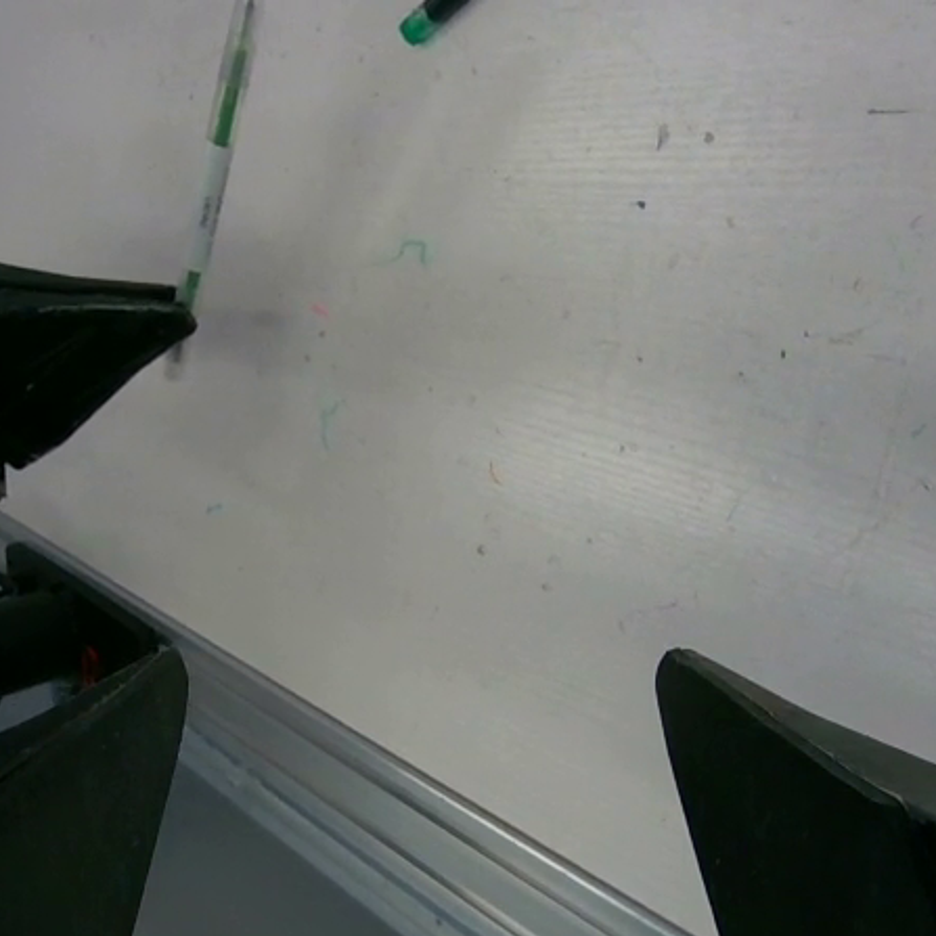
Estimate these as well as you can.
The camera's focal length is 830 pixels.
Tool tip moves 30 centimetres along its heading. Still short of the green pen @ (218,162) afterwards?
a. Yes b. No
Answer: b. No
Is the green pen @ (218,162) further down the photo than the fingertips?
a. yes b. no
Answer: b. no
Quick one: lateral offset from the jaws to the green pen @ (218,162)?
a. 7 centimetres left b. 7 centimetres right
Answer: a. 7 centimetres left
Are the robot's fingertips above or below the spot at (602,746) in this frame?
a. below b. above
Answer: b. above
